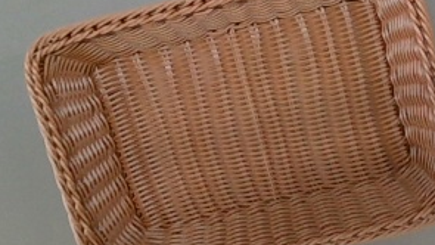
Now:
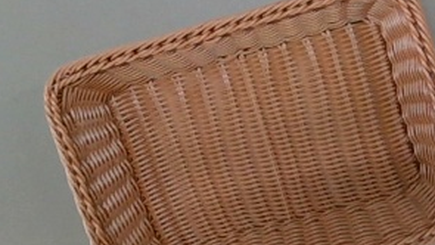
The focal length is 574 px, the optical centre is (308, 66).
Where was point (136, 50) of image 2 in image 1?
[123, 20]
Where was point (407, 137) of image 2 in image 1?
[399, 120]
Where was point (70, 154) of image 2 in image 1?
[50, 125]
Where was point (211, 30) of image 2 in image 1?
[203, 1]
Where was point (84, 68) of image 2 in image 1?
[68, 36]
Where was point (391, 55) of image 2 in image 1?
[386, 35]
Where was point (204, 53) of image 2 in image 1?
[194, 26]
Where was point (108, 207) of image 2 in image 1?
[88, 182]
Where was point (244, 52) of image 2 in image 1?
[235, 26]
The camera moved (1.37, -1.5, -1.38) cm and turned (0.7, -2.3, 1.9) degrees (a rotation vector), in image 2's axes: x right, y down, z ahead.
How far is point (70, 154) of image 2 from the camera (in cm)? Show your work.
Same point in image 1: (50, 125)
Lens distortion: small
Corrected for the turn = (50, 125) rotated by (-0.7, 2.3, -1.9) degrees = (79, 139)
Parallax in y = 139 - 154 = -15 px
Pixels from centre = 139 - 66 = 73 px
Depth = (focal length × move down - pixels from centre × move ahead) / parallax = (574 × (-1.5) - 73 × (-1.38)) / (-15) = (-861 - (-100.74)) / (-15) = -760.26 / (-15) = 50.7 cm
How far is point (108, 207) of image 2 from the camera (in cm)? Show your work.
Same point in image 1: (88, 182)
Lens distortion: small
Corrected for the turn = (88, 182) rotated by (-0.7, 2.3, -1.9) degrees = (118, 194)
Parallax in y = 194 - 207 = -13 px
Pixels from centre = 194 - 66 = 128 px
Depth = (focal length × move down - pixels from centre × move ahead) / parallax = (574 × (-1.5) - 128 × (-1.38)) / (-13) = (-861 - (-176.64)) / (-13) = -684.36 / (-13) = 52.6 cm
